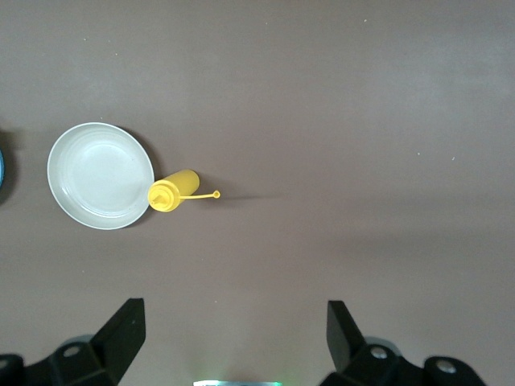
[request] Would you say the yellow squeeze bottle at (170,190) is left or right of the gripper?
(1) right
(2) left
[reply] 2
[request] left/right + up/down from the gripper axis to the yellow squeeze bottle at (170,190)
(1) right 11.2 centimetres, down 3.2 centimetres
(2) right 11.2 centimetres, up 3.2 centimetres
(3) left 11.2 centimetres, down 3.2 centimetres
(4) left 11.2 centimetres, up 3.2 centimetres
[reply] 4
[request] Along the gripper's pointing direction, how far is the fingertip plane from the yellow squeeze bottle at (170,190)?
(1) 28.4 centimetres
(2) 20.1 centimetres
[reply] 1
